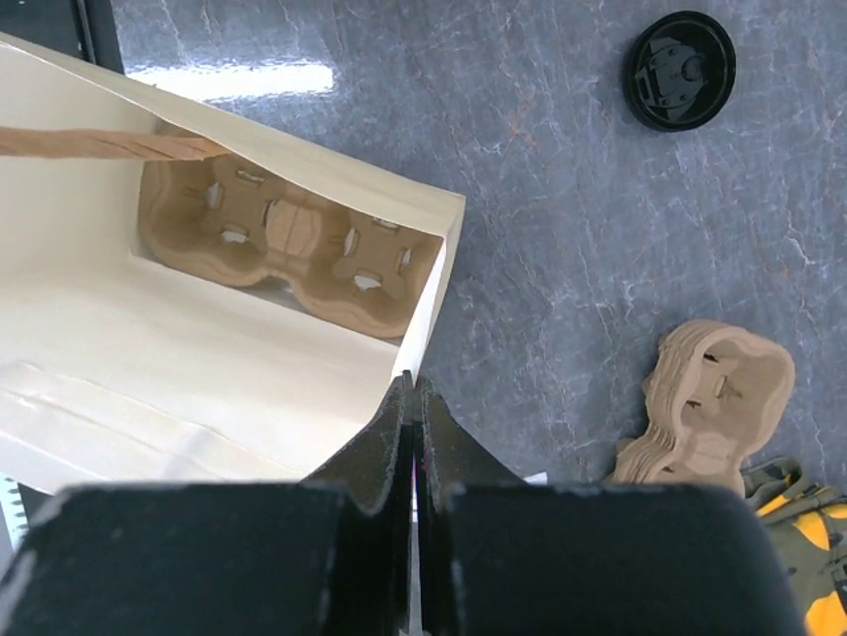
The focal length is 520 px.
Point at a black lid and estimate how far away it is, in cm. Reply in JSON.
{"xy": [680, 62], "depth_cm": 43.0}
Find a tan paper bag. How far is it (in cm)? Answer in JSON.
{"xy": [146, 370], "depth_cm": 28.5}
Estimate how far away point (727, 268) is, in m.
0.490
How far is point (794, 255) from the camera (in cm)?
49.9
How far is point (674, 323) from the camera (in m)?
0.492
